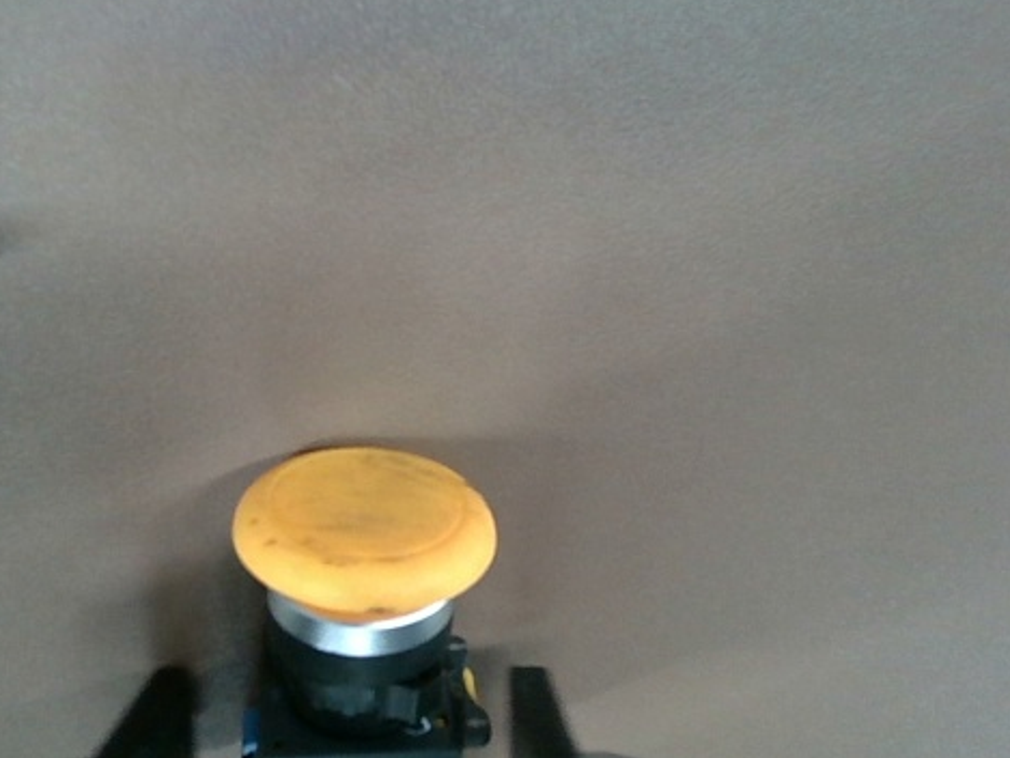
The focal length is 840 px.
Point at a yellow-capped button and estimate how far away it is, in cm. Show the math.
Location: (362, 535)
Opposite edges: (233, 535), (494, 535)
Size in pixels = 494 − 233 = 261 px
Actual size ≈ 3.7 cm
Distance from the camera = focal length × actual size ÷ size in pixels = 840 × 3.7 ÷ 261 = 11.9 cm
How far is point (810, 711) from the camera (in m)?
0.177
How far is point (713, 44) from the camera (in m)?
0.124
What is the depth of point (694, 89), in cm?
12.6
